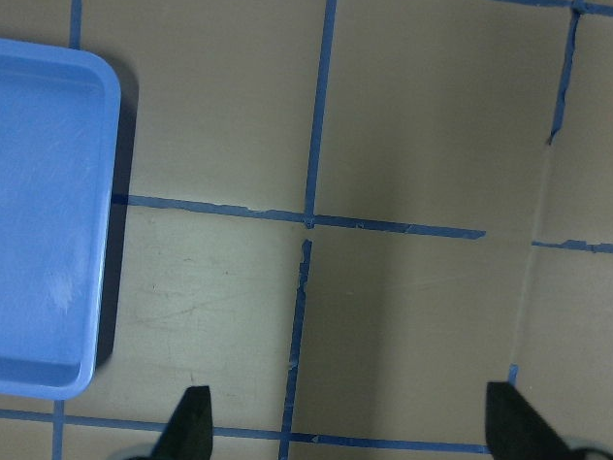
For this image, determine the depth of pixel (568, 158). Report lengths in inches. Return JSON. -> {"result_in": 18.0}
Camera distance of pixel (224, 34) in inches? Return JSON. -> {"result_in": 16.6}
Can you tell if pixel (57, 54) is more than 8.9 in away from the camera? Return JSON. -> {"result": true}
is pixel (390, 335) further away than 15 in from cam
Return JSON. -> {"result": true}
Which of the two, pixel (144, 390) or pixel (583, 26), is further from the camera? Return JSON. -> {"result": "pixel (144, 390)"}
